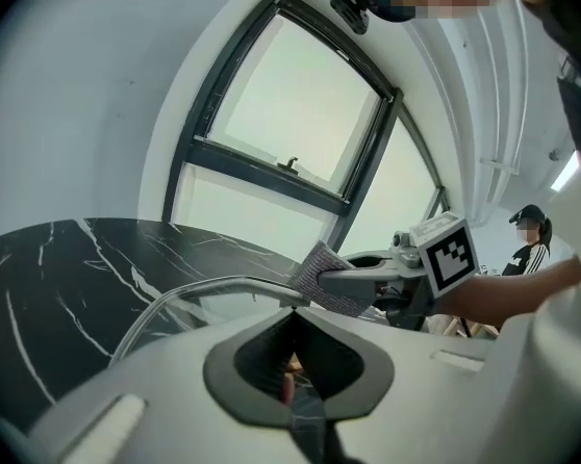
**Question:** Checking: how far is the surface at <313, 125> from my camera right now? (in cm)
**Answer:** about 69.3 cm

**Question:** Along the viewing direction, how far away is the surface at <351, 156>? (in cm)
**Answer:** about 86.8 cm

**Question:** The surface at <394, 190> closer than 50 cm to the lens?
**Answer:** nope

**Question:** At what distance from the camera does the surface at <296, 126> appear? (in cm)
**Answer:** about 66.4 cm

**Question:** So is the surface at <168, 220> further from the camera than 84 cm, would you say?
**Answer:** nope

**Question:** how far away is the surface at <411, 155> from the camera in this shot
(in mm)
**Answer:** about 1098 mm

